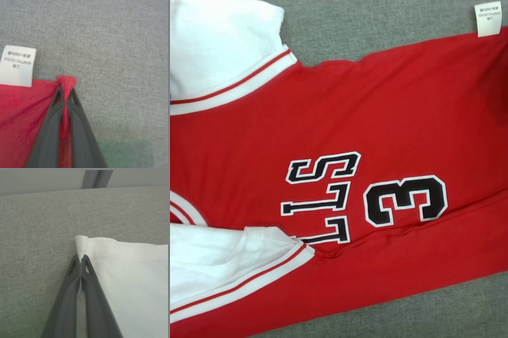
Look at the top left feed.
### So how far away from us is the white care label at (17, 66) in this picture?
It's about 8.0 centimetres away.

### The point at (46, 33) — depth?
It's about 9.7 centimetres away.

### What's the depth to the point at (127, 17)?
Maybe 11.8 centimetres.

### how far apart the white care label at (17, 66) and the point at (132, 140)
Roughly 11.2 centimetres.

